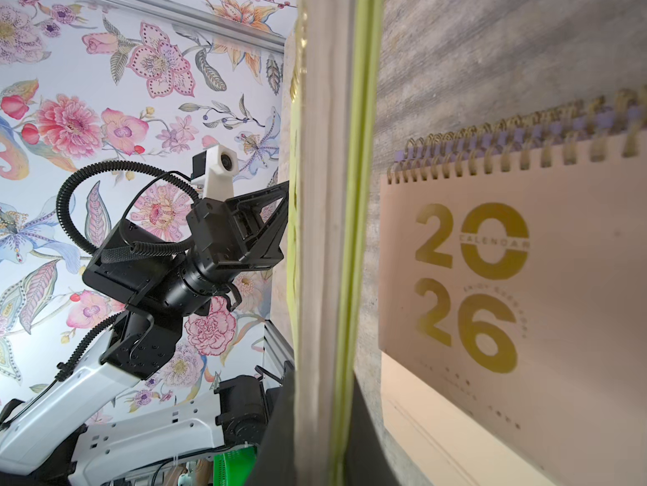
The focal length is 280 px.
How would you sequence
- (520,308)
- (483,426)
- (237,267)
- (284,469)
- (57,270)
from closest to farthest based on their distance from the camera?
1. (284,469)
2. (520,308)
3. (483,426)
4. (237,267)
5. (57,270)

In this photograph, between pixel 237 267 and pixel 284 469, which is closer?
pixel 284 469

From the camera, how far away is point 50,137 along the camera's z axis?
584mm

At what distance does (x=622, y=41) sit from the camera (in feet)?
0.50

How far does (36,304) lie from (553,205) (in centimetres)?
88.0

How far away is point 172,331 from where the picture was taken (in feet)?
1.02

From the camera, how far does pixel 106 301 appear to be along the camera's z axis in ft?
2.12

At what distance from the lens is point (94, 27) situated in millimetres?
607

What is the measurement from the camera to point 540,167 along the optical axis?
13.2 cm

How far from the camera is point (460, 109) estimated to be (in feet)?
0.79

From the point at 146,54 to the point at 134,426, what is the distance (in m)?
0.74

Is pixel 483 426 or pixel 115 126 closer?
pixel 483 426

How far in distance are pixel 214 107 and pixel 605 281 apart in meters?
0.81

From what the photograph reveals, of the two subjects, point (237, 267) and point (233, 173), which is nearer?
point (237, 267)

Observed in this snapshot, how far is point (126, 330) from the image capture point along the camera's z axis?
12.15 inches

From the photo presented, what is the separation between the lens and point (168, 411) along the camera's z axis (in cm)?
43.6

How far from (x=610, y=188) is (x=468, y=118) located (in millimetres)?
145

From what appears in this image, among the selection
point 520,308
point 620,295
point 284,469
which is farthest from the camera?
point 520,308

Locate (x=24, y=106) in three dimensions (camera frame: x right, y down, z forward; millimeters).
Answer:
(-645, -274, 560)

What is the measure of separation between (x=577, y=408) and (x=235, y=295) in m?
0.29

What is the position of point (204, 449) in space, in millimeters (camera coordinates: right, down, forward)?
(-186, 298, 438)

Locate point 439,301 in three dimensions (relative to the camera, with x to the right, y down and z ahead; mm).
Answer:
(73, 34, 183)

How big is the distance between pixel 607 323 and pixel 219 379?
33.38 inches
